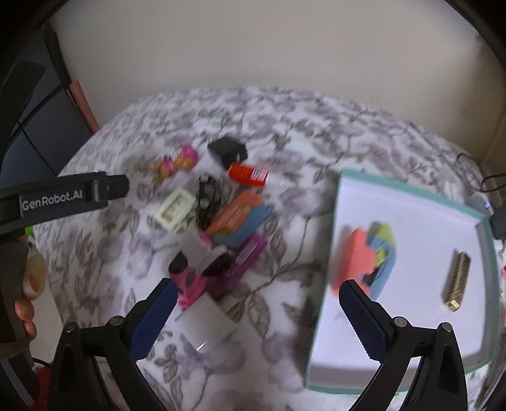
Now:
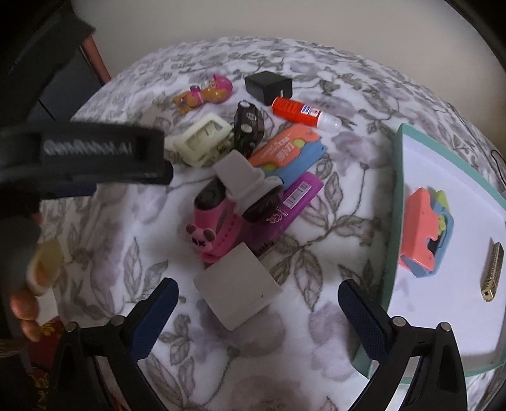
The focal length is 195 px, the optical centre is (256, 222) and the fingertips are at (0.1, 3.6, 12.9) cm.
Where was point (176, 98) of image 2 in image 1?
[154, 166]
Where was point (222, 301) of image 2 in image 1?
[194, 334]
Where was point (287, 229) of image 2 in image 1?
[240, 279]
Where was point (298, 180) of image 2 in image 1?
[246, 240]
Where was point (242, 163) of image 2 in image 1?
[195, 241]
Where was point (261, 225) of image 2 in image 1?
[219, 278]
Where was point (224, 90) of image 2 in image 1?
[191, 159]
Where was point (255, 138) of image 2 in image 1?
[212, 209]
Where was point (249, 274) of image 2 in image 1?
[210, 315]
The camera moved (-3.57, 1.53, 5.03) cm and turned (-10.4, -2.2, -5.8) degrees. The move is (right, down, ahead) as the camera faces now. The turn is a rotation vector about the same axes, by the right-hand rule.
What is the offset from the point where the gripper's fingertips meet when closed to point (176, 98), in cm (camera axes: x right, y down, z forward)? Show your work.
In image 1: (154, 166)
Lens distortion: too large to triangulate
Estimated depth ≈ 20.7 cm
Right of the camera ≈ -10.7 cm
Down from the camera ≈ -16.8 cm
Offset = (right, down, depth) - fingertips = (-10.7, -16.8, 20.7) - (0.1, 3.6, 12.9) = (-10.8, -20.4, 7.8) cm
Would the fingertips close on that exact spot? no
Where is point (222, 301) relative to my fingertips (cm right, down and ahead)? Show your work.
In image 1: (194, 334)
Lens distortion: too large to triangulate
Estimated depth ≈ 11.1 cm
Right of the camera ≈ -2.1 cm
Down from the camera ≈ 4.8 cm
Offset = (right, down, depth) - fingertips = (-2.1, 4.8, 11.1) - (0.1, 3.6, 12.9) = (-2.2, 1.2, -1.8) cm
Would the fingertips close on that exact spot? maybe
